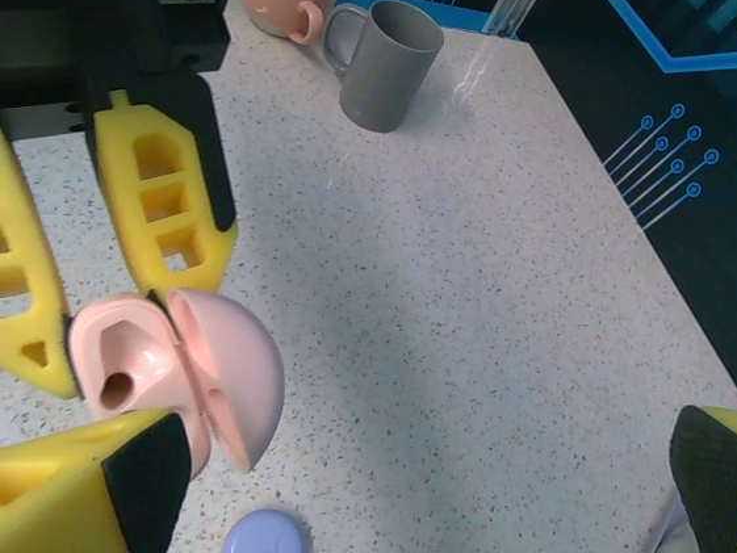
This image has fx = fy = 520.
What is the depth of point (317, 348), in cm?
40.6
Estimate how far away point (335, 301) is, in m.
0.436
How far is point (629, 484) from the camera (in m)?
0.451
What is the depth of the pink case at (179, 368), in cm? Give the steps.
Physical size ≈ 5.0 cm
Opposite edges: (81, 310), (276, 426)
Size in the image = sqrt((276 - 81)^2 + (426 - 310)^2) = 227 px
Depth = focal length * physical size / size in the image = 520 * 5.0 / 227 = 11.5 cm
